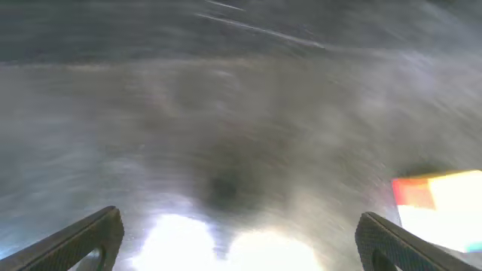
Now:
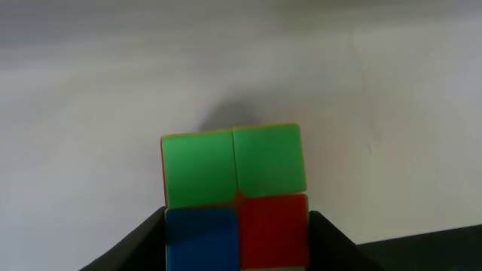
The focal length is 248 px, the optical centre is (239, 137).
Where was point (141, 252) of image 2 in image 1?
on the gripper
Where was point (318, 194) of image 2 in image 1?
out of view
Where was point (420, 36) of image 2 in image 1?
out of view
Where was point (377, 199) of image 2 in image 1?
out of view
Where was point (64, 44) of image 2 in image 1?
out of view
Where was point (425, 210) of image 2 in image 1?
out of view
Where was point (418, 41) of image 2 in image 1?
out of view
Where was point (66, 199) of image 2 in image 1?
out of view
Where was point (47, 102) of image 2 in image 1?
out of view
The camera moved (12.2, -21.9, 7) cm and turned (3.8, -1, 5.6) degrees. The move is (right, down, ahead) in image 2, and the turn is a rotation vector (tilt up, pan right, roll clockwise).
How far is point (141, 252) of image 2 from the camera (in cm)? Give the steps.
Same point in image 1: it moves with the camera, so can't triangulate
Depth by eye ≈ 7.3 cm
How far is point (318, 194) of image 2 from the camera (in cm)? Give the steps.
Same point in image 1: out of view, so can't triangulate
Depth by eye ≈ 14.6 cm
